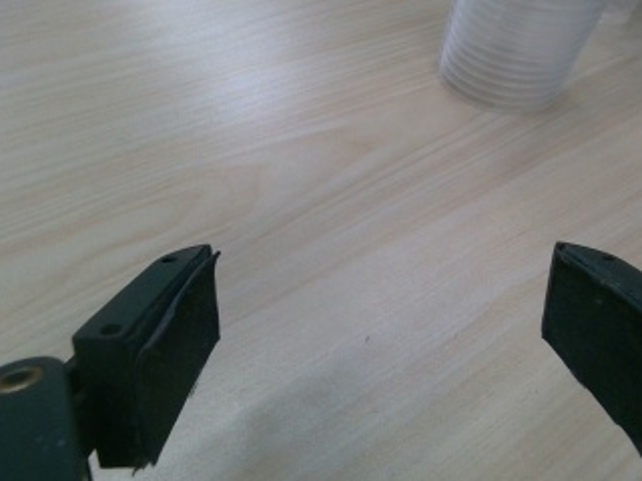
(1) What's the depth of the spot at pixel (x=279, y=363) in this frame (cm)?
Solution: About 14.9 cm from the camera.
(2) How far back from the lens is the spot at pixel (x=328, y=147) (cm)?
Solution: About 21.0 cm.
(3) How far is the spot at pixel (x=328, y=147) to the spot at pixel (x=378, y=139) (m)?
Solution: roughly 0.026 m
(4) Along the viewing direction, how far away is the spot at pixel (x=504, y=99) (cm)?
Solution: 22.1 cm, roughly.
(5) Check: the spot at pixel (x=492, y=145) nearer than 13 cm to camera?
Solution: No.
